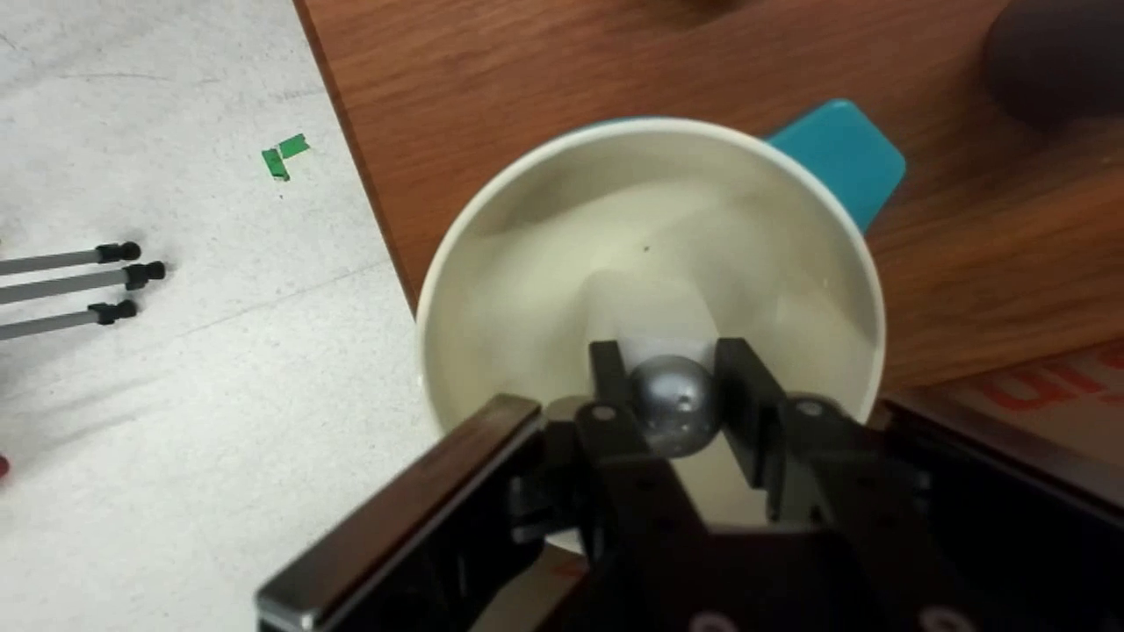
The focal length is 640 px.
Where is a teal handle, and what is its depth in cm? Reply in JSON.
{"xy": [832, 141], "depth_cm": 16.1}
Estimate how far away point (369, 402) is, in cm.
107.5
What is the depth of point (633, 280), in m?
0.201
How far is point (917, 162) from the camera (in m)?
0.211
